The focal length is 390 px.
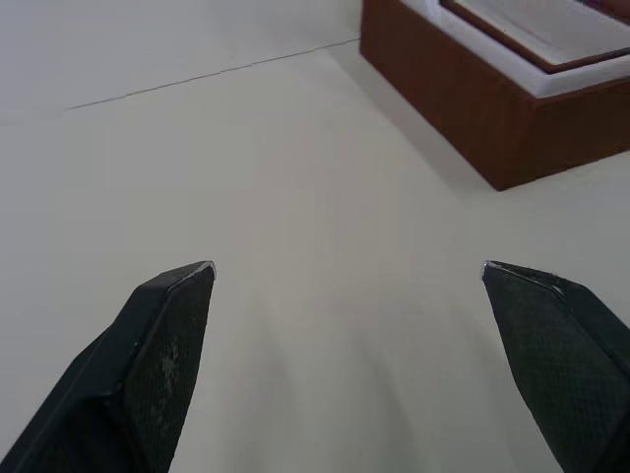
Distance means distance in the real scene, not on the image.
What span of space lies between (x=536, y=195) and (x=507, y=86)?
0.194 feet

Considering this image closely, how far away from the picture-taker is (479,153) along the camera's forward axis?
20.6 cm

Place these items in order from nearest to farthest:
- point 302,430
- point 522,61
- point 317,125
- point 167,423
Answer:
point 167,423 → point 302,430 → point 522,61 → point 317,125

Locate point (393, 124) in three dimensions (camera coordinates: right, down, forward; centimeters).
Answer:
(4.9, -6.9, 24.3)

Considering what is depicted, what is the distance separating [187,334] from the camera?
0.264 ft

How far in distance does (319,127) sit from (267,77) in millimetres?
73

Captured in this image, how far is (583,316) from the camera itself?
0.066m

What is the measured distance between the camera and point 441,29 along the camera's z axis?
207 mm

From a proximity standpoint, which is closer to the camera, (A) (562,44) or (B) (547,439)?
(B) (547,439)

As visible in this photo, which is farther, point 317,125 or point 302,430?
point 317,125

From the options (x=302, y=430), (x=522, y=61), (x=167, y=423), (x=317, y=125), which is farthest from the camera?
(x=317, y=125)

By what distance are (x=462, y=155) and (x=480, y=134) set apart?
21 mm

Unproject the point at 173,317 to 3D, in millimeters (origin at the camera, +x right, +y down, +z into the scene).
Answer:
(-26, 15, 73)

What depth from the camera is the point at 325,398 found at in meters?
0.134

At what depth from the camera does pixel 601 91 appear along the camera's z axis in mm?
172

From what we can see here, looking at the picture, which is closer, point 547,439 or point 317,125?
point 547,439

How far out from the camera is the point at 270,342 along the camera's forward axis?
0.474 ft

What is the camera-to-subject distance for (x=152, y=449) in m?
0.063

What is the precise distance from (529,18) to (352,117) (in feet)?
0.349

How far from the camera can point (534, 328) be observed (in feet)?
0.257

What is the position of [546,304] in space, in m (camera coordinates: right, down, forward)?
(0.045, 0.013, 0.074)

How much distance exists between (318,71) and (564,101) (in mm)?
171
